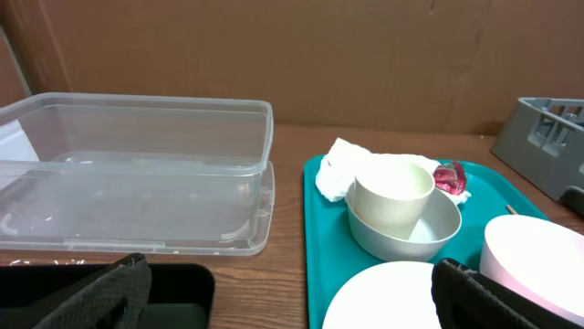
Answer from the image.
Q: Taking x to grow rightward, would the offset dx = x_centre - x_object for the red wrapper scrap at (449, 175) be positive or negative?
A: negative
Q: Which of the image's two halves, right or left, should you print if you want the red wrapper scrap at (449, 175) out of the print?
A: left
